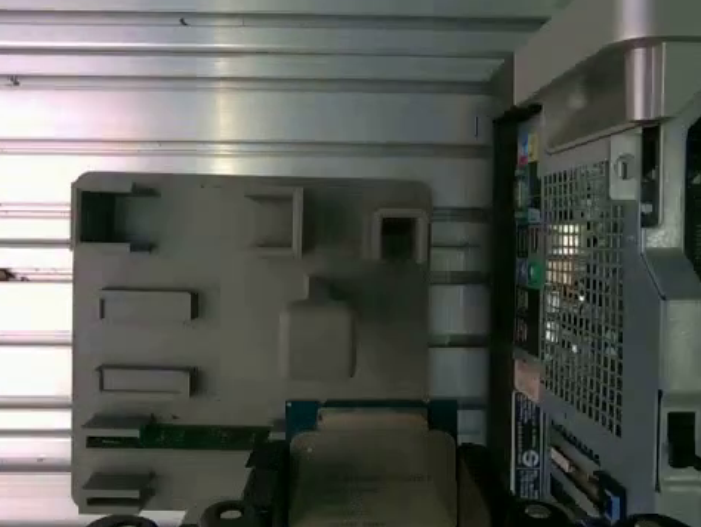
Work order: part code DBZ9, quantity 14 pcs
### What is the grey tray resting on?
A ridged metal surface

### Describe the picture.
A gripper holds a metal-topped chip over a grey slotted tray holding a thin green circuit board, with a computer case standing to the right on a ridged metal surface.

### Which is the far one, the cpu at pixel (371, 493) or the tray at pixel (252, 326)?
The tray

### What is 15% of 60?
15% of 60 is 9.

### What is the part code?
DBZ9

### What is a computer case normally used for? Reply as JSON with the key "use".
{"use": "housing and protecting computer components"}

